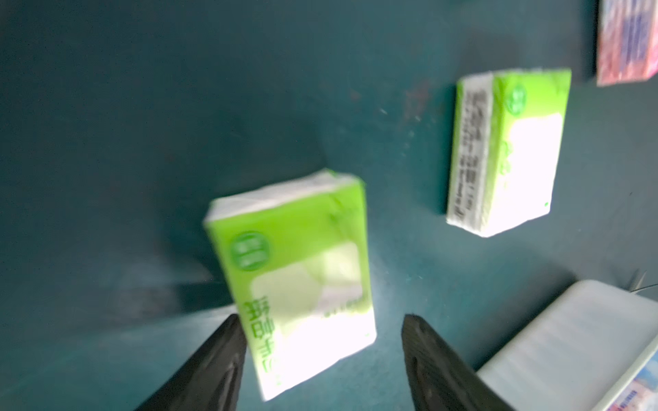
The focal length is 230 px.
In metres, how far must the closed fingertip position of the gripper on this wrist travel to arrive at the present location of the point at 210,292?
0.050

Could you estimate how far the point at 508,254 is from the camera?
0.584 ft

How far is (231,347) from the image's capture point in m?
0.083

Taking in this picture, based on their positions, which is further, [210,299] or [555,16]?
[555,16]

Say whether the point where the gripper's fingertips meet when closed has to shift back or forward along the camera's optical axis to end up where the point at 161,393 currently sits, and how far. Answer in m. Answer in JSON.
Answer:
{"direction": "back", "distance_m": 0.035}

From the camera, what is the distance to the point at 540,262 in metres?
0.202

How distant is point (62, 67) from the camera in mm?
64

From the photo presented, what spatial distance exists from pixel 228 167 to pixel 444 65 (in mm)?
109

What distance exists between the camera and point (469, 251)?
0.158m

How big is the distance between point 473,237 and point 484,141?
0.074 m

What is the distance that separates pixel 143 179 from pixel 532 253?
10.41 inches

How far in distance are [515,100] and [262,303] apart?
12.7 cm

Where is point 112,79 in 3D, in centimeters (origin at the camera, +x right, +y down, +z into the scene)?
(-6.3, -3.3, 6.8)

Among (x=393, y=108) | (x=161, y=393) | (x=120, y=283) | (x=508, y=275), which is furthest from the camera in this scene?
(x=508, y=275)

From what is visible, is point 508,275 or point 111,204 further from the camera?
point 508,275

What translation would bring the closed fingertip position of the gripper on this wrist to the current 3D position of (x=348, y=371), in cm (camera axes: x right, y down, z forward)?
(1.4, 4.9, 4.7)

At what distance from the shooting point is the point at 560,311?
212 millimetres

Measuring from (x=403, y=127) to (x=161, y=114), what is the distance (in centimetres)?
9.8

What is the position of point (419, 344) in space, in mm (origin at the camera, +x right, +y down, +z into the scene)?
(34, 49, 83)

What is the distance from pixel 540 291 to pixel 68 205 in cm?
32.9

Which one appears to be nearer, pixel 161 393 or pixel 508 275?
pixel 161 393

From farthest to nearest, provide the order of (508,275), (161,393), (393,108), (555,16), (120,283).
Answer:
1. (508,275)
2. (555,16)
3. (393,108)
4. (120,283)
5. (161,393)

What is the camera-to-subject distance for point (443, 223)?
14.0cm

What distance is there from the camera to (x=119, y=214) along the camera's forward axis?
0.078m

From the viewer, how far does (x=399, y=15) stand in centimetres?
9.6

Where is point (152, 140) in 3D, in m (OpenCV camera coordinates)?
(-0.057, -0.018, 0.076)

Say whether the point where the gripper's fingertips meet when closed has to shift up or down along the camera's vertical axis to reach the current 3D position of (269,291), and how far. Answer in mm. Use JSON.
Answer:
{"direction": "up", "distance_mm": 23}
